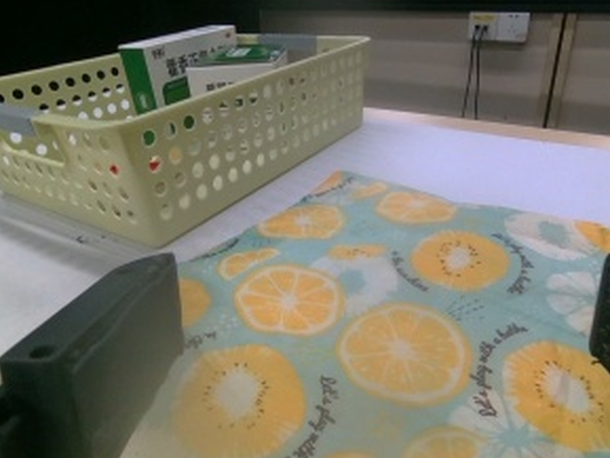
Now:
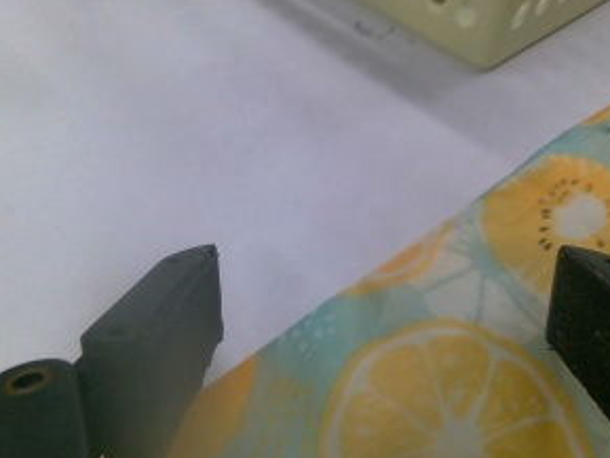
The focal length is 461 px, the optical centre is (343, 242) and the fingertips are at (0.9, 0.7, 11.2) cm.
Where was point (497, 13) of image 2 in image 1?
[146, 213]
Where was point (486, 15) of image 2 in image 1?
[141, 215]
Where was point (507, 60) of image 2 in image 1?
[177, 238]
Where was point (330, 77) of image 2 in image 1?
[48, 274]
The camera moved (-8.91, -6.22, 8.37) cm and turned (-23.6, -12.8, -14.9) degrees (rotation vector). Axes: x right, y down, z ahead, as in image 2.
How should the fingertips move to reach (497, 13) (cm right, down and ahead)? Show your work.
Same point in image 1: (146, 213)
Lens distortion: small
With the camera's turn undone = (146, 213) rotated by (23.6, 12.8, 14.9) degrees = (281, -27)
Shift in x = 281 - 497 = -216 px
Pixels from centre = 281 - 343 = -62 px
Depth = (focal length * move right - pixels from centre * move ahead) / shift = (461 * (-8.91) - (-62) * 8.37) / (-216) = (-4107.51 - (-518.94)) / (-216) = -3588.57 / (-216) = 16.6 cm
Right of the camera = (x - centre x) * depth / focal length = (497 - 343) * 16.6 / 461 = 5.5 cm
Down from the camera = (y - centre y) * depth / focal length = (13 - 242) * 16.6 / 461 = -8.2 cm
Offset = (right, down, depth) - fingertips = (5.5, -8.2, 16.6) - (0.9, 0.7, 11.2) = (4.6, -8.9, 5.4) cm
Would the fingertips close on that exact spot? no
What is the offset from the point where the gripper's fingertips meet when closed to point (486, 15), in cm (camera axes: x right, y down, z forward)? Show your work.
Same point in image 1: (141, 215)
Lens distortion: small
With the camera's turn undone = (141, 215) rotated by (23.6, 12.8, 14.9) degrees = (276, -25)
Shift in x = 276 - 486 = -210 px
Pixels from centre = 276 - 343 = -67 px
Depth = (focal length * move right - pixels from centre * move ahead) / shift = (461 * (-8.91) - (-67) * 8.37) / (-210) = (-4107.51 - (-560.79)) / (-210) = -3546.72 / (-210) = 16.9 cm
Right of the camera = (x - centre x) * depth / focal length = (486 - 343) * 16.9 / 461 = 5.2 cm
Down from the camera = (y - centre y) * depth / focal length = (15 - 242) * 16.9 / 461 = -8.3 cm
Offset = (right, down, depth) - fingertips = (5.2, -8.3, 16.9) - (0.9, 0.7, 11.2) = (4.3, -9.0, 5.7) cm
Would the fingertips close on that exact spot? no
